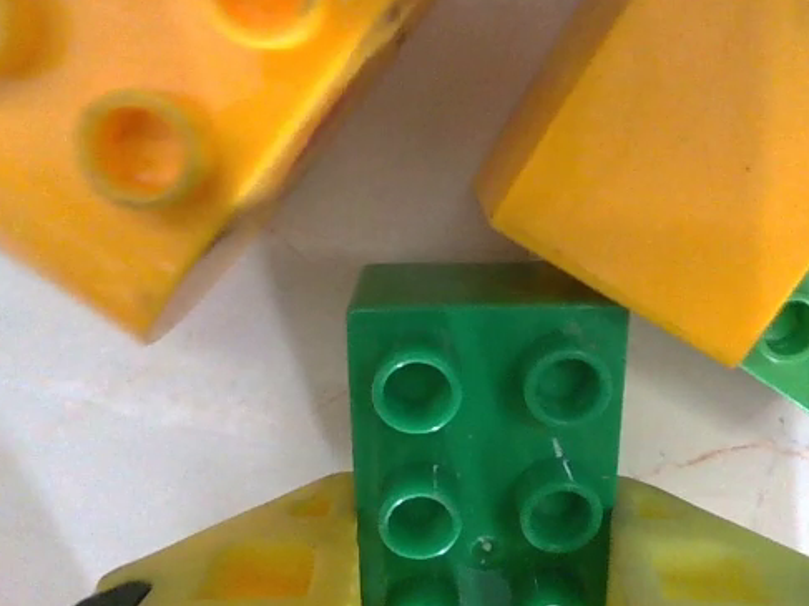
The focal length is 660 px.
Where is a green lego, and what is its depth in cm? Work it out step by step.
Position in the image: (489, 364)
Edge pixels: (356, 470), (615, 470)
Apparent span = 615 - 356 = 259 px
True span ≈ 3.1 cm
Depth = focal length * true span / apparent span = 660 * 3.1 / 259 = 7.9 cm
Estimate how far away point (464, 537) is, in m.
0.079
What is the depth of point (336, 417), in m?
0.103
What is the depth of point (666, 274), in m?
0.067
